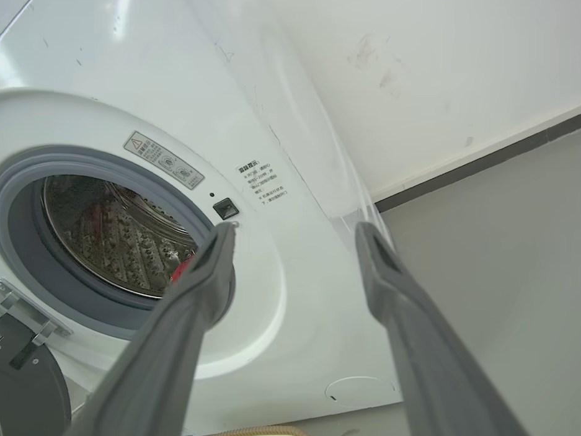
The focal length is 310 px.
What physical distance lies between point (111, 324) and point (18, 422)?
188mm

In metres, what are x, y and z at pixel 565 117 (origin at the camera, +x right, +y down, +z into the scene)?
(0.723, -0.265, 0.775)

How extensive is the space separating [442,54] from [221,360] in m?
0.85

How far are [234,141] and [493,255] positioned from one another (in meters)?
0.66

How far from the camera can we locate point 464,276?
678 millimetres

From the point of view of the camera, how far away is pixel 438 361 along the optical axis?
64mm

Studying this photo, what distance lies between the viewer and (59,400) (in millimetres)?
490

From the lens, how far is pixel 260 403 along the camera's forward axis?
56.8 centimetres

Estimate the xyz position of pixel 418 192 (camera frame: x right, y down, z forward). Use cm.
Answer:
(39.9, -8.1, 95.3)

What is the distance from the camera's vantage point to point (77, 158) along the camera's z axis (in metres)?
0.33

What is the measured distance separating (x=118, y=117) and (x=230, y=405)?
543 mm

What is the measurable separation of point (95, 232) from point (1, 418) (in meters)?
0.34

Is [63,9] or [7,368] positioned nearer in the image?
[63,9]

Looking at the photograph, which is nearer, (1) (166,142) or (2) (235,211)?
(1) (166,142)

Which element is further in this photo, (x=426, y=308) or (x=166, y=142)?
(x=166, y=142)

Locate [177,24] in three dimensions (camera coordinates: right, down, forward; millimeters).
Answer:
(-88, -151, 232)

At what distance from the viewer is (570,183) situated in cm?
69.7

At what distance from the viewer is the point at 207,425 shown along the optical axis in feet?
2.12

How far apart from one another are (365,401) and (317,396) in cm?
8.6

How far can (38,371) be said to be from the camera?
475 millimetres

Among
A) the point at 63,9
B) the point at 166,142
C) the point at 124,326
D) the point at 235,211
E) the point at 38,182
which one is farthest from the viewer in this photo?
the point at 124,326

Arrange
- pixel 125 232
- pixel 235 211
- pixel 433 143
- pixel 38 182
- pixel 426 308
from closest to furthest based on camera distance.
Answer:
pixel 426 308, pixel 235 211, pixel 38 182, pixel 125 232, pixel 433 143

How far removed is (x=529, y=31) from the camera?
2.274 feet
